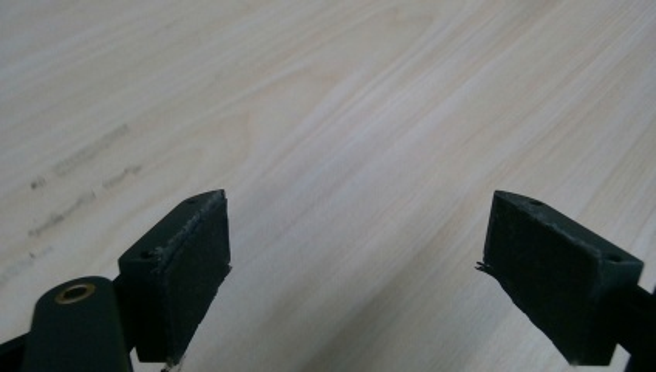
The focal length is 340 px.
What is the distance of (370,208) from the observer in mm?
150

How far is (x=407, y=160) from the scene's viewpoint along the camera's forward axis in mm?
162

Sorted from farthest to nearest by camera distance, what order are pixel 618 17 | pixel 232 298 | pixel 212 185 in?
1. pixel 618 17
2. pixel 212 185
3. pixel 232 298

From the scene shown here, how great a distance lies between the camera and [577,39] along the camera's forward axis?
20.0 cm

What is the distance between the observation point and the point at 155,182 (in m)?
0.157

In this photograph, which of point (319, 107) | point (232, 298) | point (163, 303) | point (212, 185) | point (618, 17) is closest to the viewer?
point (163, 303)

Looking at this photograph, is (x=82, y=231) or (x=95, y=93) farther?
(x=95, y=93)

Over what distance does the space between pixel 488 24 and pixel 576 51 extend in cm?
5.2

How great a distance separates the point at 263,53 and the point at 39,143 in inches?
4.92

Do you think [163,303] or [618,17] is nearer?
[163,303]

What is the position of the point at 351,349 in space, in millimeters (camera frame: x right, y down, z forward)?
(10, 61, 124)

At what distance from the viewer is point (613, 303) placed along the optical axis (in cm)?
6.5

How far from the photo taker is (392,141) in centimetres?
16.6

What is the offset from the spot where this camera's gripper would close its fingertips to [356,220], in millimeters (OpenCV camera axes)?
(3, 9, 35)

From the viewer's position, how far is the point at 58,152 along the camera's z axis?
165mm

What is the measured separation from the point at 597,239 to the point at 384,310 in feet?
0.261

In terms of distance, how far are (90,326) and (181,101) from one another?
0.148 meters

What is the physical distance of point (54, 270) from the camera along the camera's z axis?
0.138 m

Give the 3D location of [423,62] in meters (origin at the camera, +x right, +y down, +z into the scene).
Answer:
(0.055, -0.070, 0.191)

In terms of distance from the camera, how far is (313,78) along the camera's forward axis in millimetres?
186

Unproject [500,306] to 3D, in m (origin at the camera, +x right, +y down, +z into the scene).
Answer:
(0.069, 0.048, 0.131)

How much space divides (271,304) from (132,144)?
0.107 meters

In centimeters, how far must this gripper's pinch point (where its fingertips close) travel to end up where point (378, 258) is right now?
3.8

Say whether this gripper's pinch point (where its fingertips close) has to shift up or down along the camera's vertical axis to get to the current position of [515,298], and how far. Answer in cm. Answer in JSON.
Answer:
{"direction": "down", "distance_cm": 2.3}

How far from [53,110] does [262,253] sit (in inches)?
5.59

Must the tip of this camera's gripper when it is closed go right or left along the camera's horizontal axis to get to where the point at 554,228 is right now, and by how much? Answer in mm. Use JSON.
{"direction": "right", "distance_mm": 40}
